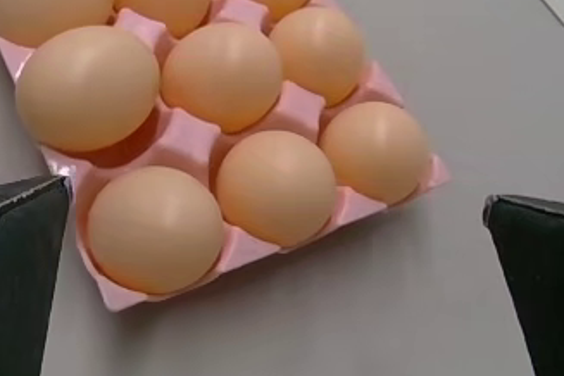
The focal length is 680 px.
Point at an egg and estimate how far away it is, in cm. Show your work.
Location: (87, 88)
Endpoints: (22, 120), (152, 56)
Size in the image = √((152 − 22)² + (120 − 56)²) = 145 px
Actual size ≈ 4.6 cm
Distance from the camera = focal length × actual size / size in the image = 680 × 4.6 / 145 = 21.6 cm
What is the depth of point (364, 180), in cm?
23.6
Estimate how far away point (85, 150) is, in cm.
21.8
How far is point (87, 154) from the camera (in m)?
0.222
